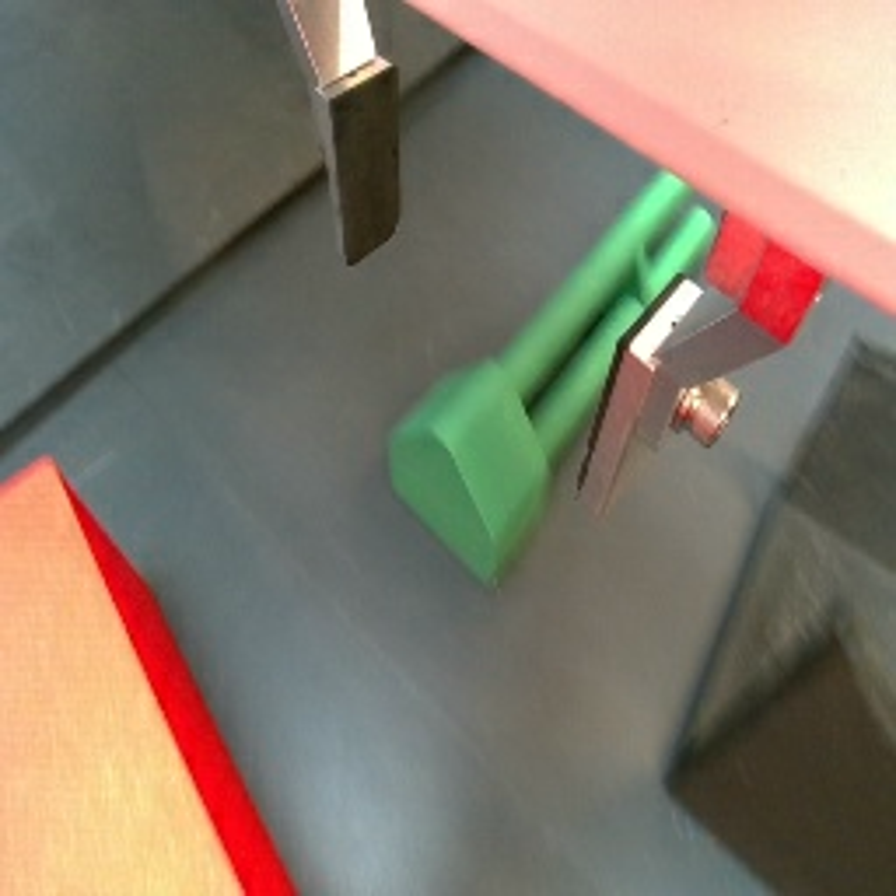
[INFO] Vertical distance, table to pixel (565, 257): 0.000 m
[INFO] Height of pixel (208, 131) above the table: 0.030 m
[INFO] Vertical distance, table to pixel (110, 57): 0.053 m
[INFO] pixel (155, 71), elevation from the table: 0.046 m
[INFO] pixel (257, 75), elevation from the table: 0.034 m
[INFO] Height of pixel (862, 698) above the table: 0.070 m
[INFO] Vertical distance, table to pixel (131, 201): 0.027 m
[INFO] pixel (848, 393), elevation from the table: 0.029 m
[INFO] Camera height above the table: 0.149 m
